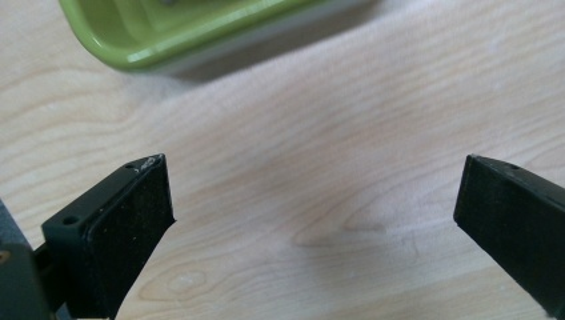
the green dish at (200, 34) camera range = 9.8 cm
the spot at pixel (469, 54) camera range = 12.5 cm
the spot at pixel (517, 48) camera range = 12.3 cm
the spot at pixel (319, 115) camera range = 13.7 cm
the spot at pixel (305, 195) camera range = 14.7 cm
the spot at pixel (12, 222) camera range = 16.6 cm
